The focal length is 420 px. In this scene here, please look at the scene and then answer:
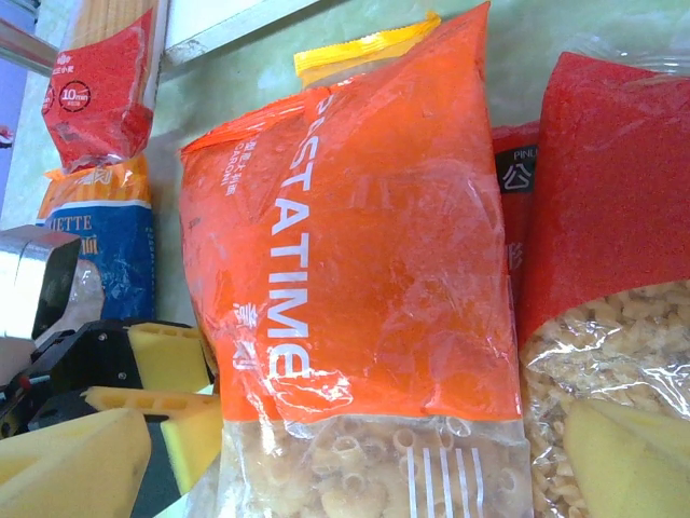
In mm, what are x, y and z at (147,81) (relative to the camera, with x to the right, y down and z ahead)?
(-133, -118, 275)

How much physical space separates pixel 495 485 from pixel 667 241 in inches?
3.79

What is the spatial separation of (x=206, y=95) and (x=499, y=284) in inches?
12.56

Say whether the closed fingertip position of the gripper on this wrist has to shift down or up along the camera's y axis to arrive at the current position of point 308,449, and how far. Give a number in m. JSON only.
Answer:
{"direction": "down", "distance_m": 0.033}

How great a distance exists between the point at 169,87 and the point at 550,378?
40.3cm

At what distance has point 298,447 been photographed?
15.3cm

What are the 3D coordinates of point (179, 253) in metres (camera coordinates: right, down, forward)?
(-0.140, -0.005, 0.348)

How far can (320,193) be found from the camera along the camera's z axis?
0.512 ft

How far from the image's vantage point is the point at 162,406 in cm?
17.6

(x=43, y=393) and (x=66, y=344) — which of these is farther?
(x=66, y=344)

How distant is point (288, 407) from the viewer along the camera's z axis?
152 mm

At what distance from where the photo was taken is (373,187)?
0.15 m

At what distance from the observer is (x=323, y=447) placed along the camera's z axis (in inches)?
6.01

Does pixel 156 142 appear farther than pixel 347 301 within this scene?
Yes

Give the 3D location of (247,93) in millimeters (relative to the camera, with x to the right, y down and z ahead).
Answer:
(-81, -133, 335)

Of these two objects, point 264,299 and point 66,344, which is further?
point 66,344

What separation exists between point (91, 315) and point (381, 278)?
302mm

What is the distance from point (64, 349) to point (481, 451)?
19.7 centimetres

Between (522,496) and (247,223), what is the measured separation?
14.1 centimetres

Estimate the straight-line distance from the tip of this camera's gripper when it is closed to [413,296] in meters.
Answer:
0.06

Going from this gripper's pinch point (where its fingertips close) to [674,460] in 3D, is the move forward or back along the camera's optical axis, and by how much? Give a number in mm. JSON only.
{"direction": "back", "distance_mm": 29}

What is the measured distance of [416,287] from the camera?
14.4cm

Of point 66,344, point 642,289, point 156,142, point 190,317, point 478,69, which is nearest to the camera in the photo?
point 642,289

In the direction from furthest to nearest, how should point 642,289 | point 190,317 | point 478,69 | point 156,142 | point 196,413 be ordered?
point 156,142
point 190,317
point 196,413
point 478,69
point 642,289

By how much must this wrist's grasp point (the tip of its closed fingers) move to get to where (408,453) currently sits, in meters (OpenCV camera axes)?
(0.019, 0.032, 0.055)

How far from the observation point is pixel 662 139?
0.13 m

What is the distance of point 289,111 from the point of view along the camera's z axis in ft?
0.70
